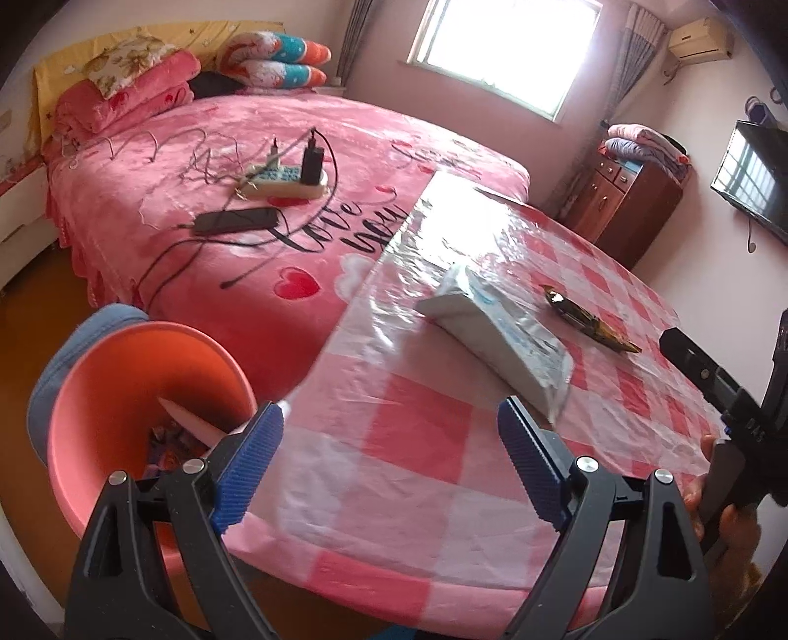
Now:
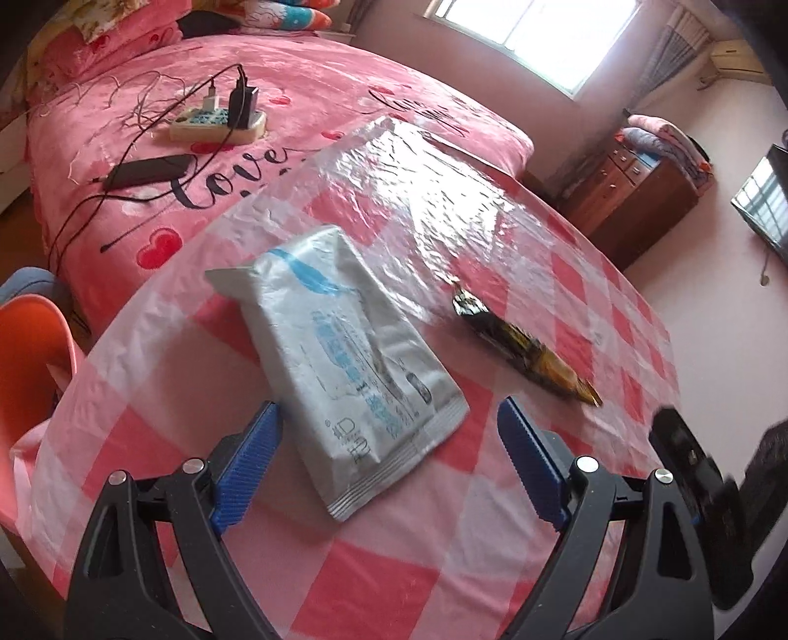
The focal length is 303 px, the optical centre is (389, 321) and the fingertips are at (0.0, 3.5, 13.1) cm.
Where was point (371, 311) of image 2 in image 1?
[511, 311]
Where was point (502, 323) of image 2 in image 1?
[575, 305]
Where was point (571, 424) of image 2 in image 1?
[625, 366]
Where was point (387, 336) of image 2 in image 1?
[525, 324]
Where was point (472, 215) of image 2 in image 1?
[528, 245]
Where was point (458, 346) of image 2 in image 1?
[555, 323]
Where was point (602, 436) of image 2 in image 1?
[646, 375]
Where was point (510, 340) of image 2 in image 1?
[581, 316]
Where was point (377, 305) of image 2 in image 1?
[512, 308]
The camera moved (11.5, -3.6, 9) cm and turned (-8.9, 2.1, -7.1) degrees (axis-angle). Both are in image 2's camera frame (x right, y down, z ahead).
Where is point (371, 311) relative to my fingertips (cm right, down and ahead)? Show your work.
Same point in image 1: (511, 311)
Lens distortion: too large to triangulate
Depth by eye ≈ 16.1 cm
Right of the camera = (x − centre x) × depth ÷ focal length = (371 − 389) × 16.1 ÷ 303 = -1.0 cm
Down from the camera = (y − centre y) × depth ÷ focal length = (311 − 321) × 16.1 ÷ 303 = -0.5 cm
From the fingertips = (right, down, depth) − fingertips = (-1.0, -0.5, 16.1) − (0.0, 3.5, 13.1) = (-1.0, -4.0, 3.0) cm
Between the fingers? no
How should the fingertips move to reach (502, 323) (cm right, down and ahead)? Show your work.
Same point in image 1: (575, 305)
Lens distortion: too large to triangulate
Depth by eye ≈ 18.5 cm
Right of the camera ≈ 7.2 cm
Down from the camera ≈ 0.1 cm
From the fingertips = (right, down, depth) − fingertips = (7.2, 0.1, 18.5) − (0.0, 3.5, 13.1) = (7.2, -3.4, 5.4) cm
Between the fingers? no
